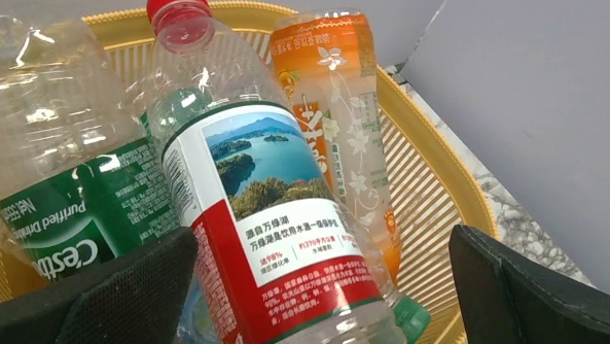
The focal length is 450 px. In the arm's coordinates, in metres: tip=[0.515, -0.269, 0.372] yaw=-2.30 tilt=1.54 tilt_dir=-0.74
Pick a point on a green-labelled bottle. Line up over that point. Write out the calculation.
Green-labelled bottle: pixel (68, 183)
Going straight down, the gripper lands at: (313, 247)
Offset right in the picture ~ -0.089 m
Offset up in the picture ~ 0.026 m
Picture right, in the arm's axes = (cos(yaw), sin(yaw)) = (cos(-2.30), sin(-2.30)) = (-0.666, -0.746)
Picture up, in the arm's axes = (-sin(yaw), cos(yaw)) = (0.746, -0.666)
Move = offset right * picture right + offset up * picture up = -0.089 * (-0.666, -0.746) + 0.026 * (0.746, -0.666) = (0.079, 0.049) m
Goal = tip + move = (0.515, -0.269) + (0.079, 0.049) = (0.594, -0.220) m
Distance to move = sqrt(0.079**2 + 0.049**2) = 0.093 m
Already lined up (within 0.02 m)? 0.093 >= 0.02, so no
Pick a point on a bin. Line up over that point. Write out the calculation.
Bin: pixel (438, 148)
Going straight down, the gripper lands at: (313, 247)
Offset right in the picture ~ 0.096 m
Offset up in the picture ~ 0.116 m
Picture right, in the arm's axes = (cos(yaw), sin(yaw)) = (cos(-2.30), sin(-2.30)) = (-0.666, -0.746)
Picture up, in the arm's axes = (-sin(yaw), cos(yaw)) = (0.746, -0.666)
Move = offset right * picture right + offset up * picture up = 0.096 * (-0.666, -0.746) + 0.116 * (0.746, -0.666) = (0.023, -0.149) m
Goal = tip + move = (0.515, -0.269) + (0.023, -0.149) = (0.538, -0.418) m
Distance to move = sqrt(0.023**2 + (-0.149)**2) = 0.151 m
Already lined up (within 0.02 m)? 0.151 >= 0.02, so no
